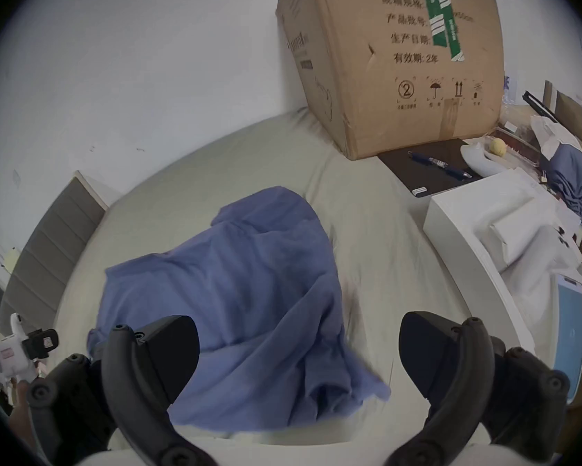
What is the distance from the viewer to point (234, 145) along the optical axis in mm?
701

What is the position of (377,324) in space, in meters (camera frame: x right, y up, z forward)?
(0.096, -0.103, 0.193)

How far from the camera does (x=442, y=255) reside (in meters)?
0.206

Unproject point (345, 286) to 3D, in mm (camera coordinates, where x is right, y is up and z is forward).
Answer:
(67, -67, 235)

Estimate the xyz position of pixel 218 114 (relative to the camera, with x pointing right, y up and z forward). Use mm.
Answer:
(-353, 567, 795)

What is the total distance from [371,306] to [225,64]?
100.4 cm

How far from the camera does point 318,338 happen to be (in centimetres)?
18.7

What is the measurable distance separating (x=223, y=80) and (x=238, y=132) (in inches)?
10.62

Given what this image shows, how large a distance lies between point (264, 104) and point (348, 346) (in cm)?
96.6

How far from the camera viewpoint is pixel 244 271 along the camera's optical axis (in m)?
0.270

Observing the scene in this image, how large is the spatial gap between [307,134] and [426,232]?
469 mm

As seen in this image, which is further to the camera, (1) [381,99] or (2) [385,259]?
(1) [381,99]

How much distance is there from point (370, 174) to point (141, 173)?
123.7cm

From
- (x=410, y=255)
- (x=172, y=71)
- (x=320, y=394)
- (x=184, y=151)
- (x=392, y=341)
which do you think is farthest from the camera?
(x=184, y=151)

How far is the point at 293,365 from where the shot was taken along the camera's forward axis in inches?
6.74

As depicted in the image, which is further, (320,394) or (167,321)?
(320,394)

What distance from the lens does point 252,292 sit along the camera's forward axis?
0.818 feet

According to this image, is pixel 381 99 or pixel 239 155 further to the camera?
pixel 239 155

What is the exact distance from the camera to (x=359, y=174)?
0.366 meters

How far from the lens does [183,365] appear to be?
6.7 centimetres

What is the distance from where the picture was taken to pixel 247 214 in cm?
34.1

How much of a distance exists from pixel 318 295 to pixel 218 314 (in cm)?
14.0

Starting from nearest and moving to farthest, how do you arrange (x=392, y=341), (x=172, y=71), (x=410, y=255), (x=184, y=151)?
(x=392, y=341) → (x=410, y=255) → (x=172, y=71) → (x=184, y=151)
